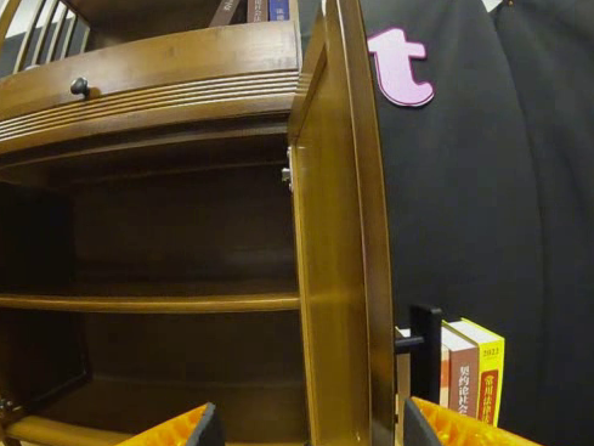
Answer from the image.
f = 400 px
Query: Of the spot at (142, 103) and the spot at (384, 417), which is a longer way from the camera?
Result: the spot at (142, 103)
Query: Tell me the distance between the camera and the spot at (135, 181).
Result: 0.809 meters
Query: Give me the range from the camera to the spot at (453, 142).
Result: 0.986 meters
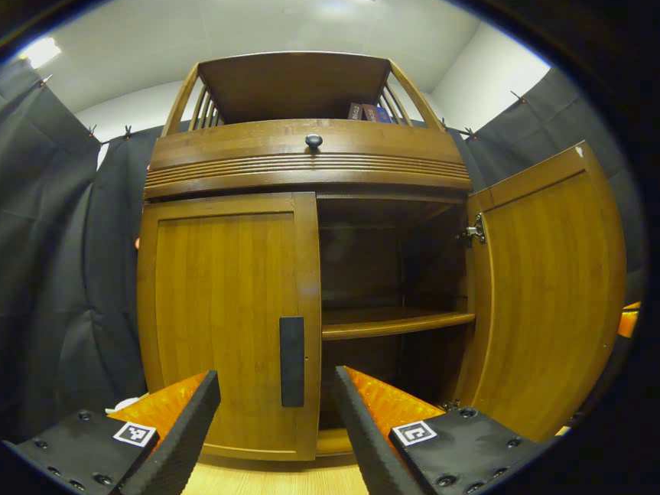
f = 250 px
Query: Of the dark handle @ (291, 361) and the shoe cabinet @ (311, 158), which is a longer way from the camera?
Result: the shoe cabinet
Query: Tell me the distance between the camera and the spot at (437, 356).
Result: 0.475 meters
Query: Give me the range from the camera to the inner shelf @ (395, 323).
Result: 0.369 meters
